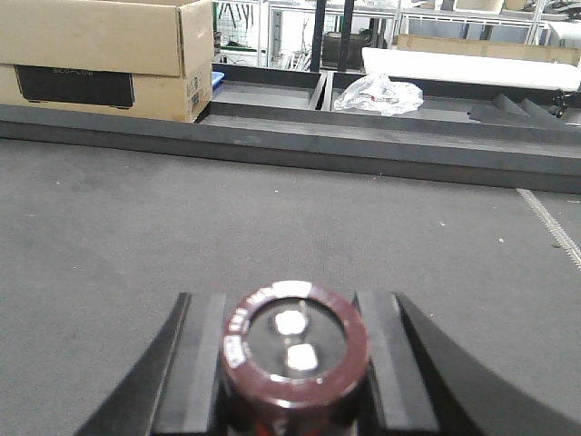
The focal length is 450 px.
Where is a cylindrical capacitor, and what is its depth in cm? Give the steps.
Pixel: (295, 349)
Edge pixels: (221, 358), (369, 358)
Span in pixels = 369 - 221 = 148 px
Actual span ≈ 2.7 cm
Depth = focal length · actual span / span in pixels = 450 · 2.7 / 148 = 8.2 cm
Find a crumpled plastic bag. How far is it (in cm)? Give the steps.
Pixel: (377, 94)
Edge pixels: (344, 90), (423, 99)
Span in pixels = √((423 - 344)² + (99 - 90)²) = 80 px
Actual span ≈ 28.9 cm
Depth = focal length · actual span / span in pixels = 450 · 28.9 / 80 = 162.6 cm
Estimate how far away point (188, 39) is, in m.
0.936
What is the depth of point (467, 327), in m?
0.578
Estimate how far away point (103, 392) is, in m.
0.465
